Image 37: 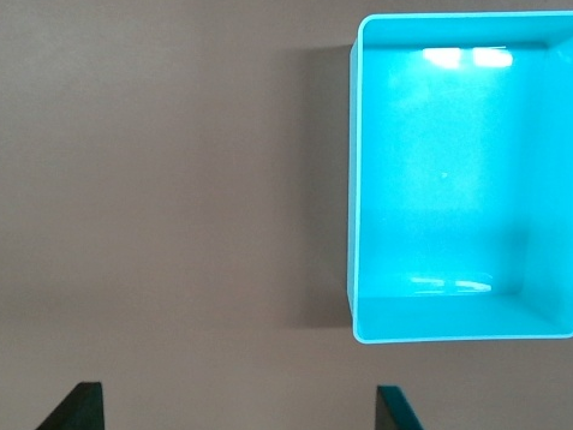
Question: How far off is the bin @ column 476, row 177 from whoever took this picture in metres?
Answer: 0.556

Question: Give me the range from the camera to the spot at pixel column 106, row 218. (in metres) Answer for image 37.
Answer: 0.551

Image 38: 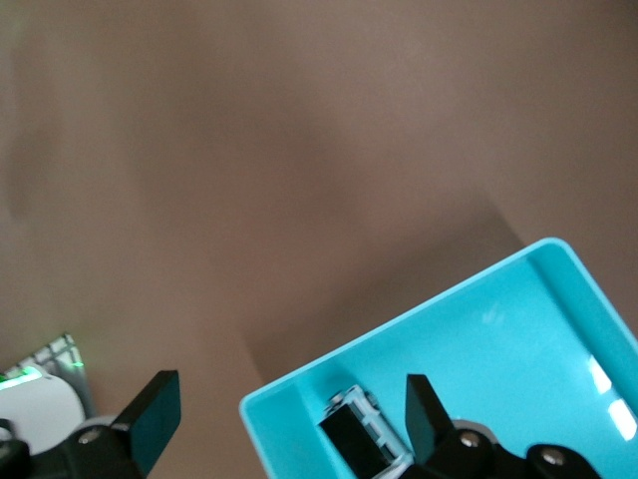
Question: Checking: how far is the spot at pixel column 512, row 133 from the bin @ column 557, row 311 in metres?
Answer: 0.183

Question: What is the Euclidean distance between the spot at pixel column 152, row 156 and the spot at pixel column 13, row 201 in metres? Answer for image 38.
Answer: 0.310

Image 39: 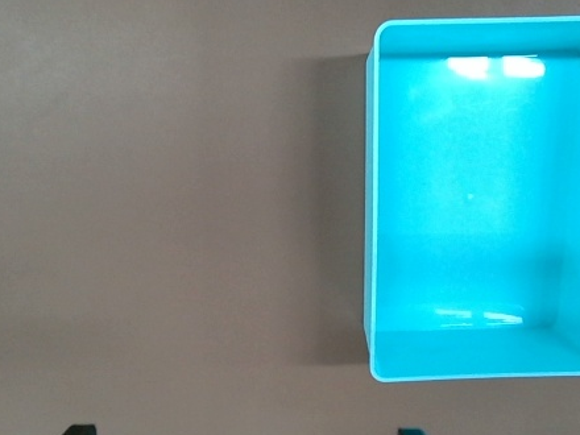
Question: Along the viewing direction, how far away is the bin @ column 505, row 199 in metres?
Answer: 0.553

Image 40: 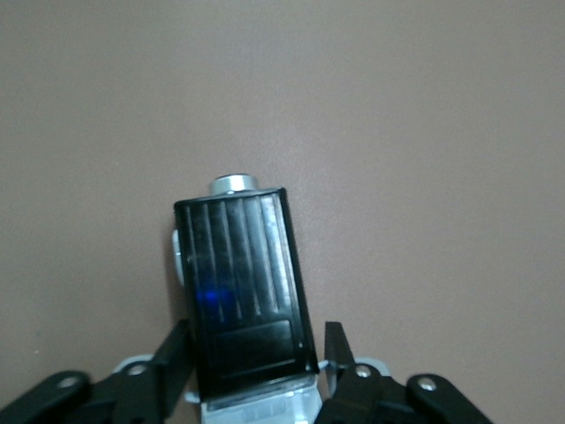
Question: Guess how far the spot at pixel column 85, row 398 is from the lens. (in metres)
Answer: 0.103

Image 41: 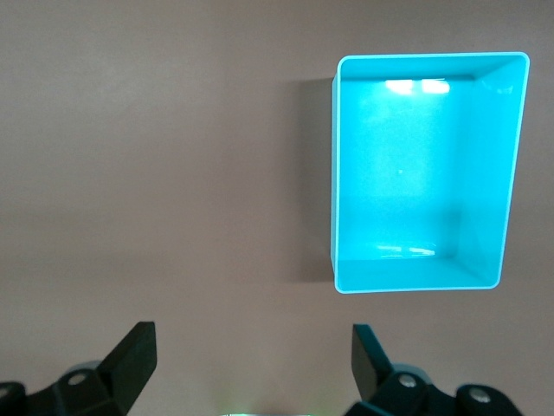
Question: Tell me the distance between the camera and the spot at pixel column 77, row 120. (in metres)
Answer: 0.525

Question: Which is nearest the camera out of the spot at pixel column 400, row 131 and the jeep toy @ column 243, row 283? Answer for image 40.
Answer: jeep toy @ column 243, row 283

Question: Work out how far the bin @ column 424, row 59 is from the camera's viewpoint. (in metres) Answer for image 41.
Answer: 0.424

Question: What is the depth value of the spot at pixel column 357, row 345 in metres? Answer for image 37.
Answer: 0.595

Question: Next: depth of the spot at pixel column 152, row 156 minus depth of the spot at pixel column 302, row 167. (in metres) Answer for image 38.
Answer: 0.083

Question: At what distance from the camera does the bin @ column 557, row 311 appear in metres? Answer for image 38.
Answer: 0.371

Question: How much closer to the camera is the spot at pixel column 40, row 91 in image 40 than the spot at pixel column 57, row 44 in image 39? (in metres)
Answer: 0.348

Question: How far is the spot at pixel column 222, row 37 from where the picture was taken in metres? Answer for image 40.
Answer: 0.201

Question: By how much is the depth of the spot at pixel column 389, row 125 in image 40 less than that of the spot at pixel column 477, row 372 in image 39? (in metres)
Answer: 0.266

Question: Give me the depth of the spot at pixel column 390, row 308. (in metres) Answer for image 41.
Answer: 0.603

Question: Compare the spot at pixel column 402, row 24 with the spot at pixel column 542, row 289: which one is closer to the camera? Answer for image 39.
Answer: spot at pixel column 402, row 24

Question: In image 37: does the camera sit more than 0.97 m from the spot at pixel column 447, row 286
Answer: no

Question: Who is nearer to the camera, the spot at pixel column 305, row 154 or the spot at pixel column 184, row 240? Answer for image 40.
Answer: spot at pixel column 184, row 240

